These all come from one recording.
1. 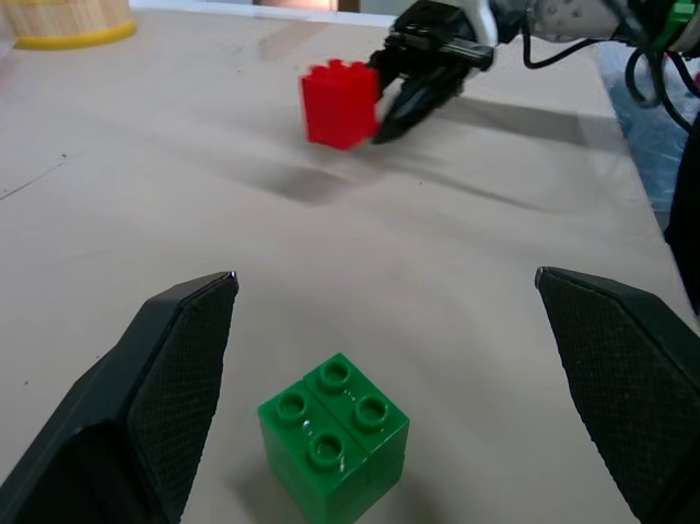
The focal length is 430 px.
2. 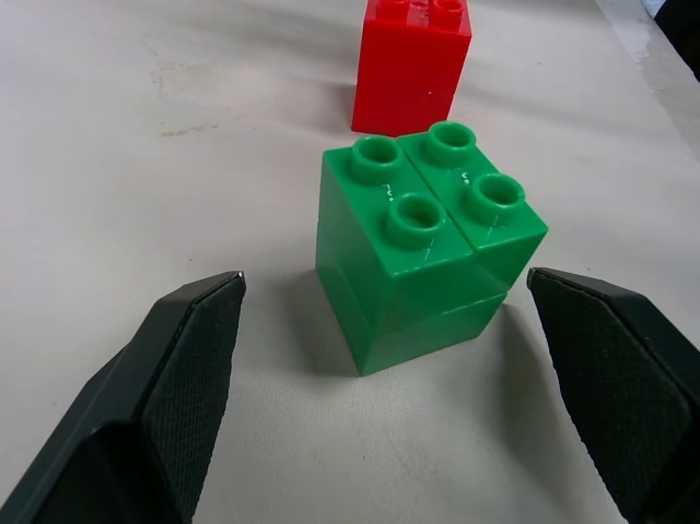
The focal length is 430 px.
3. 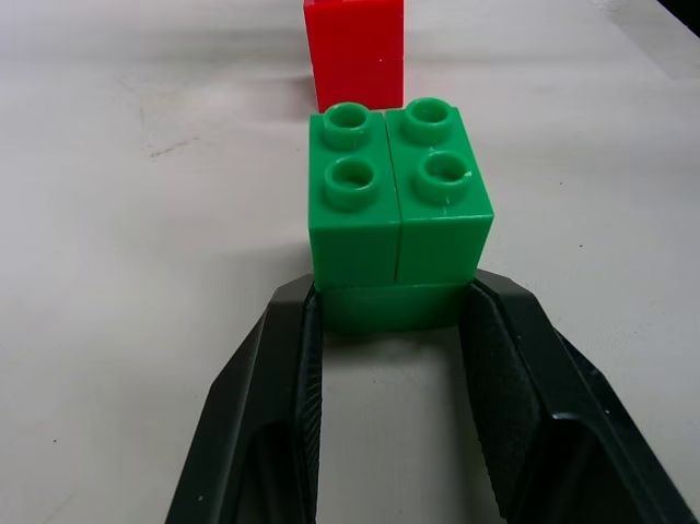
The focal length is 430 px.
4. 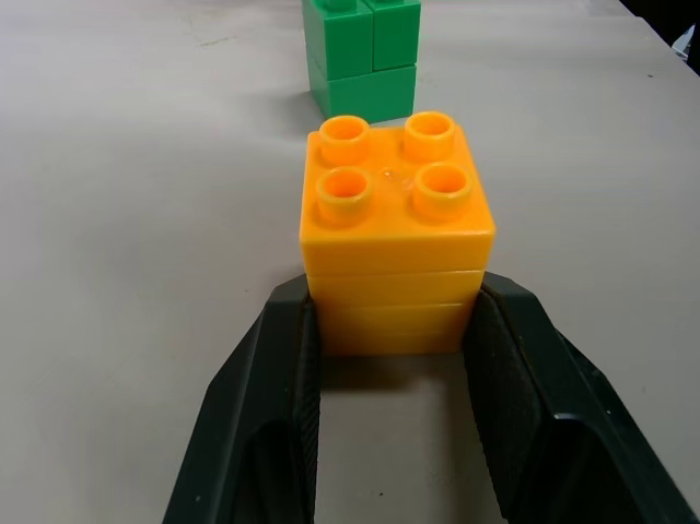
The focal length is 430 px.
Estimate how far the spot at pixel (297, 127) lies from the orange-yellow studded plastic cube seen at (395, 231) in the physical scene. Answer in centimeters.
9.7 centimeters
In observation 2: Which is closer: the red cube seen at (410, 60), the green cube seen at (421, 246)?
The green cube
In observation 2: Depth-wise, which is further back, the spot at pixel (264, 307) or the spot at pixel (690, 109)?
The spot at pixel (690, 109)
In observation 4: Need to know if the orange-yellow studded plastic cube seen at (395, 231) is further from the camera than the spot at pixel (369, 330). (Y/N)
N
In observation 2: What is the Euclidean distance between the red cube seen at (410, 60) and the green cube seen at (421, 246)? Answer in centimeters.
8.0 centimeters
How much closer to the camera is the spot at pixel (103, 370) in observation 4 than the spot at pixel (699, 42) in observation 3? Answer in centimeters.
8.6 centimeters
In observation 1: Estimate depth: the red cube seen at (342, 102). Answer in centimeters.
23.7 centimeters
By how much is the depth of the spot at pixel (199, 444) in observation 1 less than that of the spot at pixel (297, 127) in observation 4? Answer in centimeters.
7.8 centimeters
